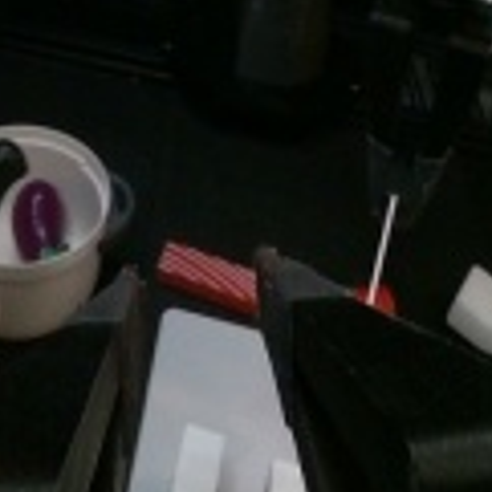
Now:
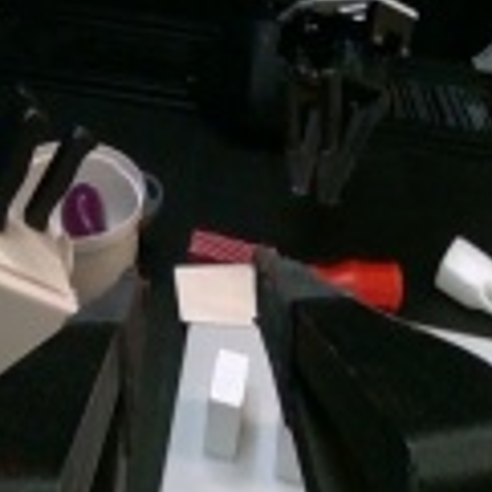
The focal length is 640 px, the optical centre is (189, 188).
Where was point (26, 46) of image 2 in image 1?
out of view
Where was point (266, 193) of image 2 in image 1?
[251, 191]
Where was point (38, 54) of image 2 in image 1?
out of view
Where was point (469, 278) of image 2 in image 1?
[488, 319]
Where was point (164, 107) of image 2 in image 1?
[137, 77]
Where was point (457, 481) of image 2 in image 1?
on the gripper
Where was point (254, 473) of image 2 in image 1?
out of view
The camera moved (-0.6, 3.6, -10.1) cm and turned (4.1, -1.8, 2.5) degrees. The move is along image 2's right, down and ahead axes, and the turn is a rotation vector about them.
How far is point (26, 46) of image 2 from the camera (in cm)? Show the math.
Match in image 1: out of view, so can't triangulate
Depth by eye ≈ 87.6 cm
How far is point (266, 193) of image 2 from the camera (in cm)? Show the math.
Match in image 1: (251, 191)
Lens distortion: small
Without the rotation = (251, 191) rotated by (-4.1, 1.8, -2.5) degrees = (273, 234)
Shift in y = 234 - 193 = 41 px
Pixels from centre = 234 - 188 = 46 px
Depth = (focal length × move down - pixels from centre × move ahead) / shift = (640 × 3.6 - 46 × (-10.1)) / 41 = (2304 - (-464.6)) / 41 = 2768.6 / 41 = 67.5 cm
